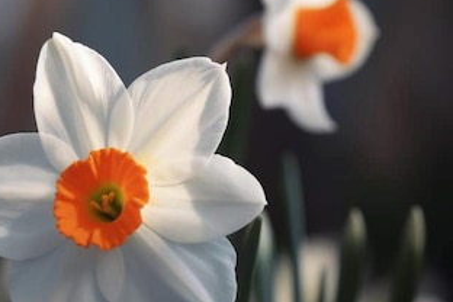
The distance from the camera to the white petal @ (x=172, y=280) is 33.3cm.
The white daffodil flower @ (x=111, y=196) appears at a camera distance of 33.6cm.
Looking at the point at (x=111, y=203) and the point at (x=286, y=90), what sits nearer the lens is the point at (x=111, y=203).
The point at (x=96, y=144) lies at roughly 34.2cm from the camera.
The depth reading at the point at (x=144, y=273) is 33.5cm.
